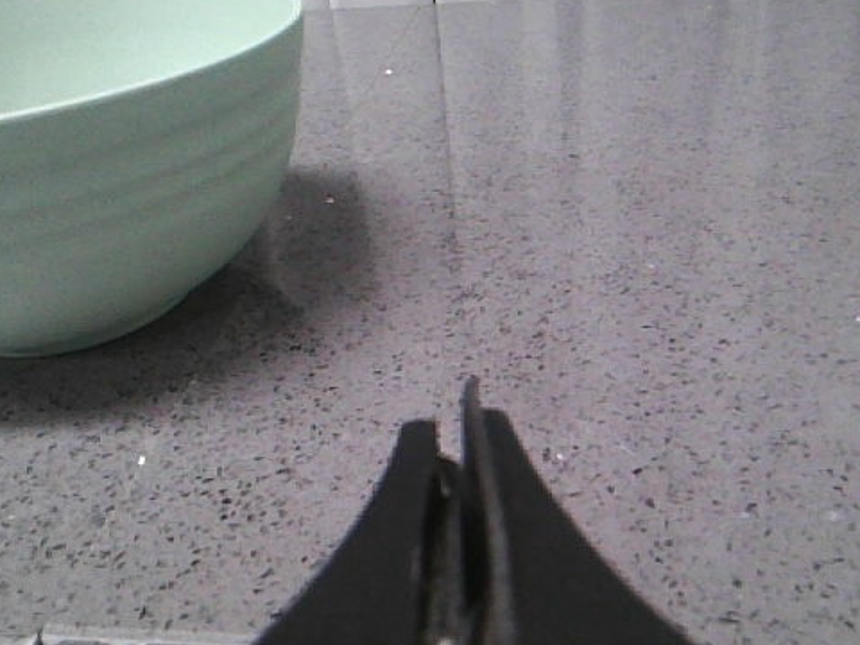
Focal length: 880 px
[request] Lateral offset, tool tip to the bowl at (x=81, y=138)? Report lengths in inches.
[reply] Roughly 3.7 inches left for the bowl at (x=81, y=138).
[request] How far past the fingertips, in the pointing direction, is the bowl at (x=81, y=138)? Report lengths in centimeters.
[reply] It's 12.1 centimeters.
